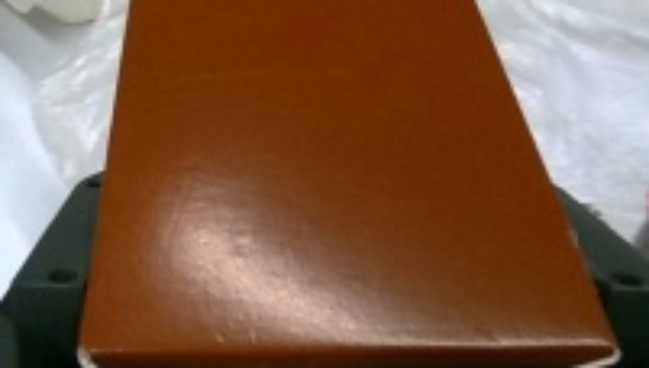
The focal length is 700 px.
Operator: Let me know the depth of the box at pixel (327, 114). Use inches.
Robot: 3.0
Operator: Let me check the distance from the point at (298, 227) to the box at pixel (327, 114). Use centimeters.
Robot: 1.6
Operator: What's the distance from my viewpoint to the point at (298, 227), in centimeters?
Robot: 6.5
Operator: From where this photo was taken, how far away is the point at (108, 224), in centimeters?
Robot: 6.4
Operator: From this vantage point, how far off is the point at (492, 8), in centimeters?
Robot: 28.5
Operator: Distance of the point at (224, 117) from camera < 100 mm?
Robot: Yes
